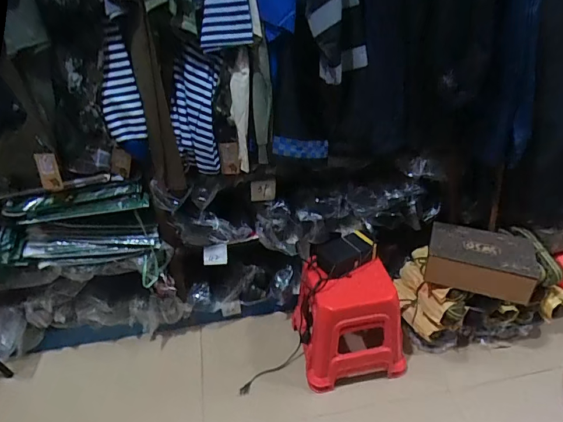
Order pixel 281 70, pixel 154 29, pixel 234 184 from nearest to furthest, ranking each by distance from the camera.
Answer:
pixel 154 29 → pixel 281 70 → pixel 234 184

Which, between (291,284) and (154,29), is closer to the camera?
(154,29)

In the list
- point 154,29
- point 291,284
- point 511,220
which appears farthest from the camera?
point 291,284

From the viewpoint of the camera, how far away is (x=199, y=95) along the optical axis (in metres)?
1.116

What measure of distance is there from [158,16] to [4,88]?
16.80 inches

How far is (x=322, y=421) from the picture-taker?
1331 mm

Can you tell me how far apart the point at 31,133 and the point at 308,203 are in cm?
81.9

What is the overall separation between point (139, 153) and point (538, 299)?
54.20 inches

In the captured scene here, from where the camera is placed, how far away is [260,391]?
1412 millimetres

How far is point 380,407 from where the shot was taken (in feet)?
4.451

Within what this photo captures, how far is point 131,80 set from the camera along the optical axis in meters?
1.082

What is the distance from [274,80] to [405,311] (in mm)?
933

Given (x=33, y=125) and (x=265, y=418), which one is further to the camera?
(x=265, y=418)

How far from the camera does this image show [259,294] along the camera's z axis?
160.6cm

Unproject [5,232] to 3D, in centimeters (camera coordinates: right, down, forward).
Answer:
(-83.6, 6.6, 127.3)

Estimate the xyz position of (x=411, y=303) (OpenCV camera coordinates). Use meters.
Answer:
(0.471, 0.337, 1.525)

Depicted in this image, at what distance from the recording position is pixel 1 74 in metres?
1.018

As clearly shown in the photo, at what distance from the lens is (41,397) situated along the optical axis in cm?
146.9

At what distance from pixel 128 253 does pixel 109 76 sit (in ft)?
1.912

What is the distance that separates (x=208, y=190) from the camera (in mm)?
1291

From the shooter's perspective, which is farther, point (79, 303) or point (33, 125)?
point (79, 303)

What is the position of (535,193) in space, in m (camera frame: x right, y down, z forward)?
(0.858, -0.060, 1.420)

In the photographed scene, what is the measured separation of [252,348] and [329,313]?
1.677 feet
